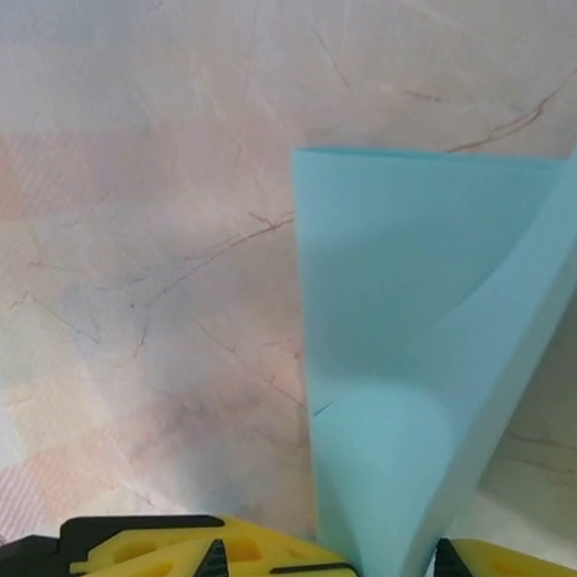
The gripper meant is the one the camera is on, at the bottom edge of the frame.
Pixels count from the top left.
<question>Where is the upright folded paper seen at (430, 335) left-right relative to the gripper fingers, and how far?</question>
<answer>Right: 2 cm</answer>
